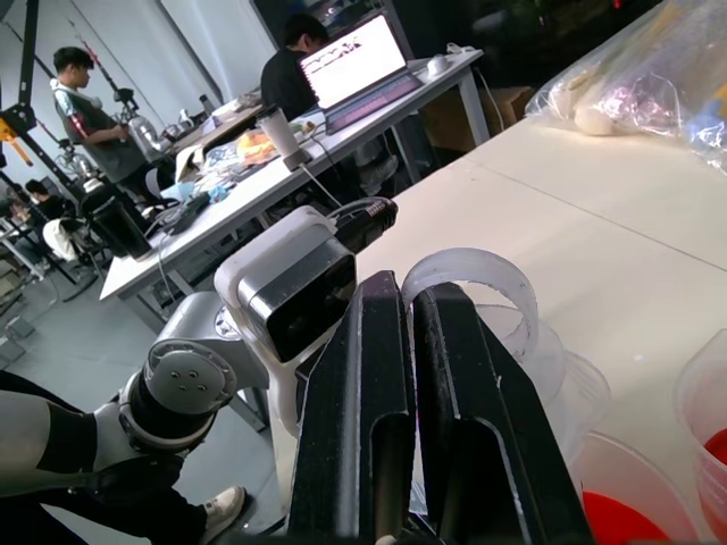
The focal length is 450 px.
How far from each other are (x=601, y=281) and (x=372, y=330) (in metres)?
0.371

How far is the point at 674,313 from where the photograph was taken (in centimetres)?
32.2

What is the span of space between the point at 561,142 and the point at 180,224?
1.106m

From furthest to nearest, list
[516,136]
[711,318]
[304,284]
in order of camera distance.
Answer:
1. [516,136]
2. [711,318]
3. [304,284]

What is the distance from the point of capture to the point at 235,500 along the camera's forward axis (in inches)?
51.72

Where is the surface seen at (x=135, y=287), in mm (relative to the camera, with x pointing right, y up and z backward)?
(-598, -46, -1203)

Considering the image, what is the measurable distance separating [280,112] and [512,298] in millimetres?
1392

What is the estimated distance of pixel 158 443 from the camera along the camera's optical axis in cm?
28.8

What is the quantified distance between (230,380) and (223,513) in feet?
4.066

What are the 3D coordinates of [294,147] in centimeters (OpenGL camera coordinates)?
(-19.5, 38.9, -140.3)

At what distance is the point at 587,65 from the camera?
1.957ft

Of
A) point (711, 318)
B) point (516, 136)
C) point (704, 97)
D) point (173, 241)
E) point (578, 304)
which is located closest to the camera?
point (711, 318)

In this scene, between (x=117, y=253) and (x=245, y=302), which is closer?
(x=245, y=302)

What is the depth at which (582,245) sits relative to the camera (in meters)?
0.425

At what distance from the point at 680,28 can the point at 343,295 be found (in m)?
0.638

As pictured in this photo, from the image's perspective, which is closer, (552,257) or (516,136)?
(552,257)

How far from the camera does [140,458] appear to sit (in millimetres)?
296

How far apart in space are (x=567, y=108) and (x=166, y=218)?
1.224 metres

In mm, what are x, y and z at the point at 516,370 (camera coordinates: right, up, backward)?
(24, -15, -68)

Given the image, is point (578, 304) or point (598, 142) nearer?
point (578, 304)

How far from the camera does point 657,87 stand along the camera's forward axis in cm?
47.1

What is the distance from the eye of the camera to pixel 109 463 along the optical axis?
0.957 ft

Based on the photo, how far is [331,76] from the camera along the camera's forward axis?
157.1 cm
